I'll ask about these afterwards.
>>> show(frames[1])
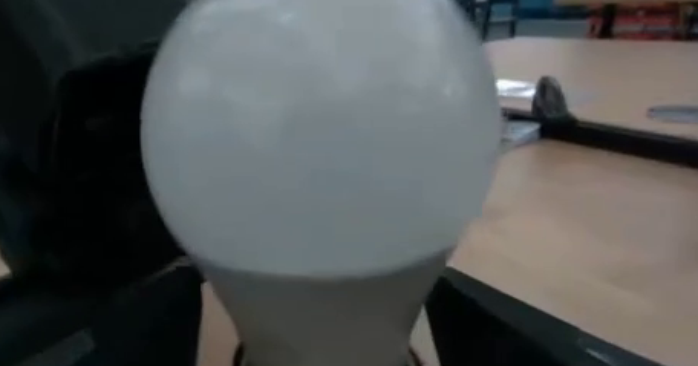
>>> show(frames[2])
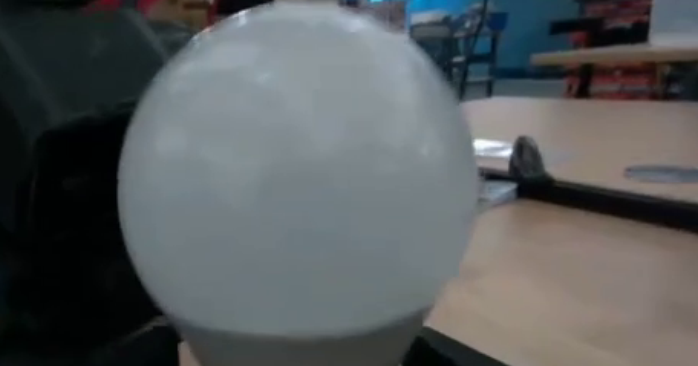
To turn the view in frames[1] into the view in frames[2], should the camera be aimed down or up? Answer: Up.
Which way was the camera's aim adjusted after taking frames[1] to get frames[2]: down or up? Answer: Up.
